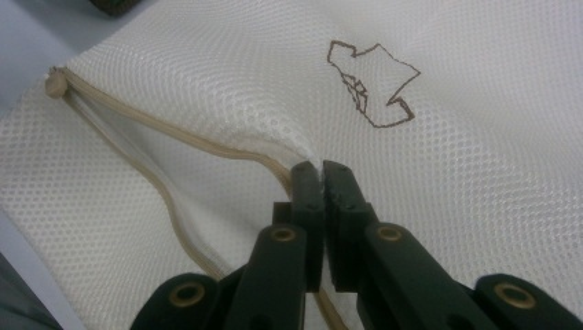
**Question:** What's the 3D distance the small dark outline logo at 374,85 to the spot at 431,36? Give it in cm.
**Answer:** 5.8

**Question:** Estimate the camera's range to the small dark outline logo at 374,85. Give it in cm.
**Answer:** 19.5

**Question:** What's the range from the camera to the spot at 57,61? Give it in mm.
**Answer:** 219

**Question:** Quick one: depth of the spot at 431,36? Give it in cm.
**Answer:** 20.6

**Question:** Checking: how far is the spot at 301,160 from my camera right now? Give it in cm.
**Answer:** 11.3

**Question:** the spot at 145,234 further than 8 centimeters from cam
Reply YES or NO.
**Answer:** YES.

